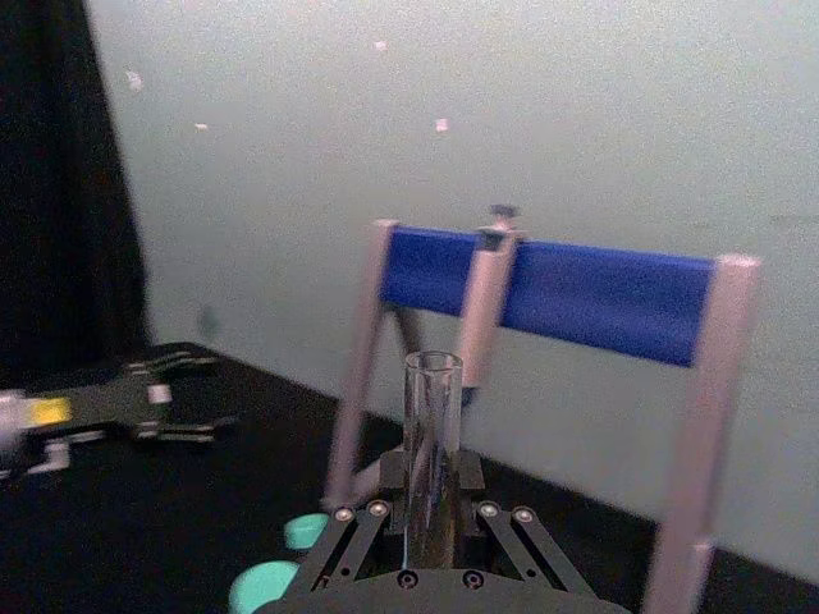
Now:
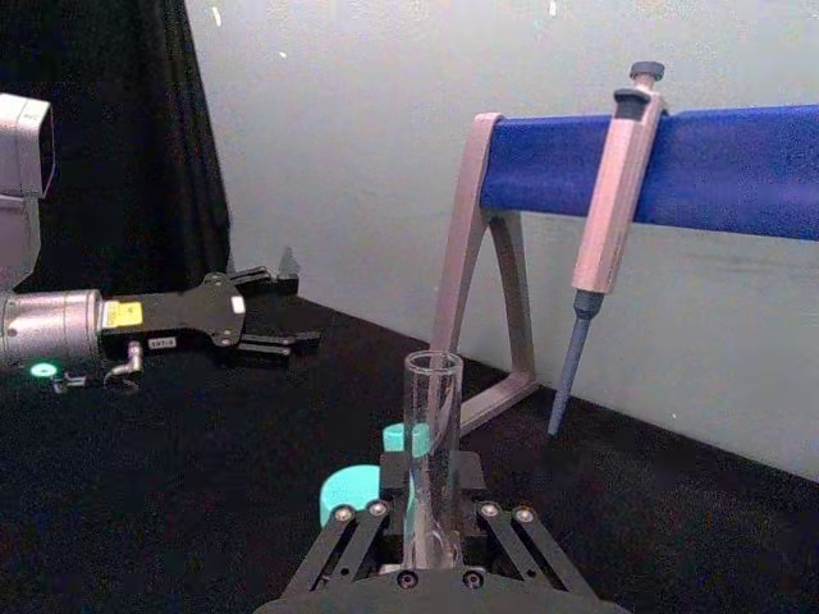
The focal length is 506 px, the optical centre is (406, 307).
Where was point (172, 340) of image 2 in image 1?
[93, 432]
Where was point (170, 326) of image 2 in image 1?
[94, 421]
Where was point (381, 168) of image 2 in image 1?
[296, 240]
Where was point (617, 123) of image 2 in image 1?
[481, 254]
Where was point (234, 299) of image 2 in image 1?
[158, 388]
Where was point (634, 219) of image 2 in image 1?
[498, 324]
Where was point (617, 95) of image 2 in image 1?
[483, 231]
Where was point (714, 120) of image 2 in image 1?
[555, 252]
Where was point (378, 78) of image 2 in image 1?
[292, 161]
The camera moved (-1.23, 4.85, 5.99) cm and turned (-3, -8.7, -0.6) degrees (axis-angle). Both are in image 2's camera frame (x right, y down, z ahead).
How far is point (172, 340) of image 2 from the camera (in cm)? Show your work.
Same point in image 1: (93, 432)
Lens distortion: small
With the camera's turn undone = (93, 432) rotated by (3, 8.7, 0.6) degrees = (192, 393)
Shift in y = 393 − 340 = 53 px
Pixels from centre = 393 − 307 = 86 px
Depth = (focal length × move down − pixels from centre × move ahead) / shift = (506 × 4.85 − 86 × 5.99) / 53 = (2454.1 − 515.14) / 53 = 1938.96 / 53 = 36.6 cm
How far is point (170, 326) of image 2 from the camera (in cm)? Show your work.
Same point in image 1: (94, 421)
Lens distortion: small
With the camera's turn undone = (94, 421) rotated by (3, 8.7, 0.6) degrees = (193, 383)
Shift in y = 383 − 326 = 57 px
Pixels from centre = 383 − 307 = 76 px
Depth = (focal length × move down − pixels from centre × move ahead) / shift = (506 × 4.85 − 76 × 5.99) / 57 = (2454.1 − 455.24) / 57 = 1998.86 / 57 = 35.1 cm
